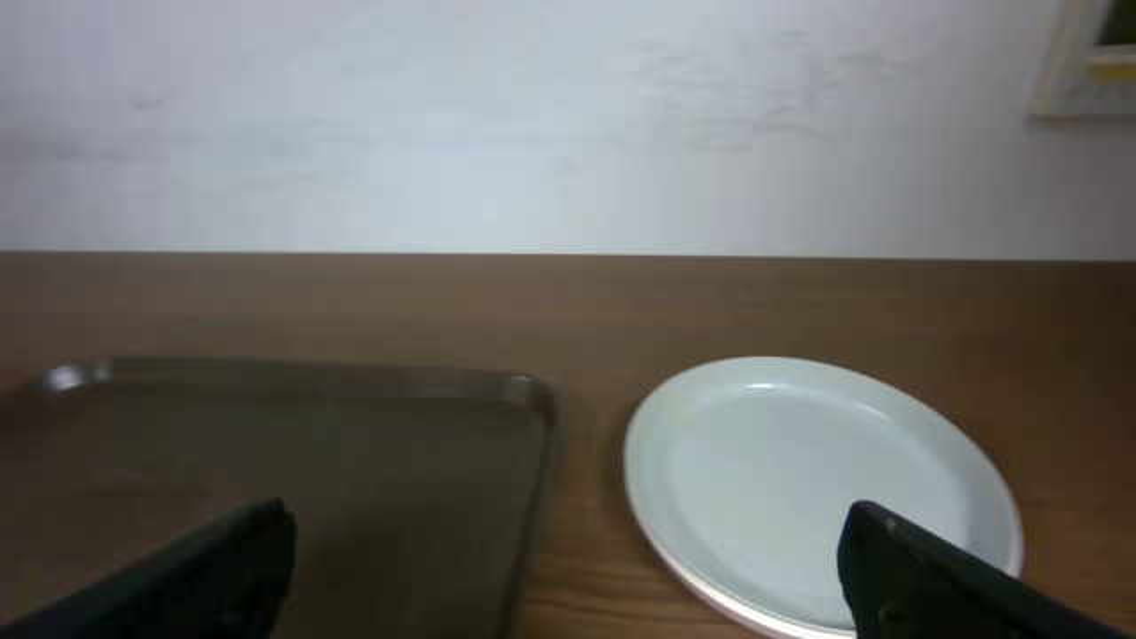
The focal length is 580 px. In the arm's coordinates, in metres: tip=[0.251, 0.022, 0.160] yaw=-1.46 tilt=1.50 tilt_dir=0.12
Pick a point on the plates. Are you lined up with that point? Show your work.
Plates: at (781, 489)
Going straight down, the gripper lands: below the picture
Offset right in the picture ≈ 0.111 m
Offset up in the picture ≈ 0.168 m
Picture right, in the arm's axes = (cos(yaw), sin(yaw)) = (cos(-1.46), sin(-1.46)) = (0.111, -0.994)
Picture up, in the arm's axes = (-sin(yaw), cos(yaw)) = (0.994, 0.111)
Move = offset right * picture right + offset up * picture up = 0.111 * (0.111, -0.994) + 0.168 * (0.994, 0.111) = (0.179, -0.092) m
Target = tip + move = (0.251, 0.022) + (0.179, -0.092) = (0.430, -0.070) m
Length of the move = sqrt(0.179^2 + (-0.092)^2) = 0.201 m
Lined up (within 0.02 m)? 0.201 >= 0.02, so no
